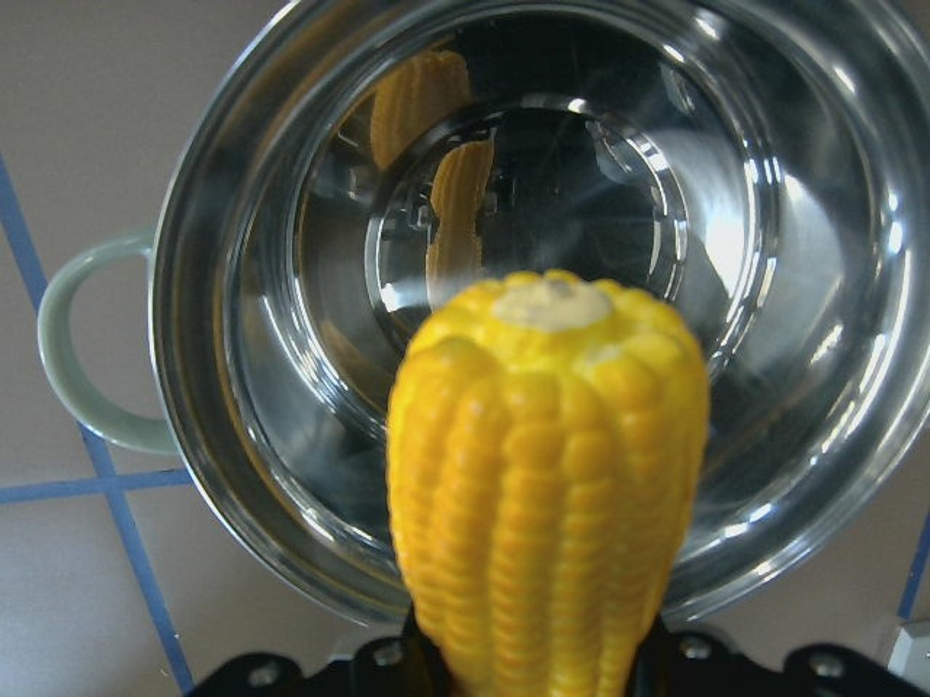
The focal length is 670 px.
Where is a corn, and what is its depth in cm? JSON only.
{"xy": [547, 410], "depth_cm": 9.2}
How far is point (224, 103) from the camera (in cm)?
15.7
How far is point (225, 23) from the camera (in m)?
0.27
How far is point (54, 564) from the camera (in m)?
0.38
